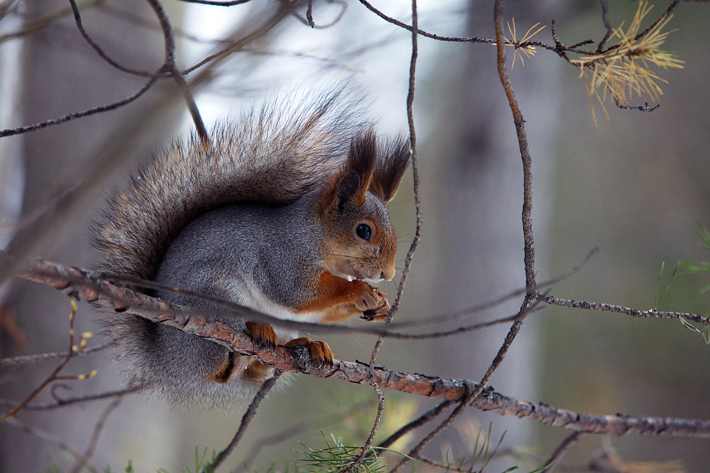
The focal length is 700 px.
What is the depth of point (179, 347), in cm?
39.7
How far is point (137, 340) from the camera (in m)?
0.409
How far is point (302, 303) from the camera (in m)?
0.426
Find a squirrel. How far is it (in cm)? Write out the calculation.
Location: (254, 239)
Edge pixels: (118, 359), (399, 138)
Apparent size = √((399 - 118)² + (359 - 138)²) = 357 px
True size ≈ 22.0 cm
Distance from the camera = focal length · true size / apparent size = 700 · 22.0 / 357 = 43.1 cm
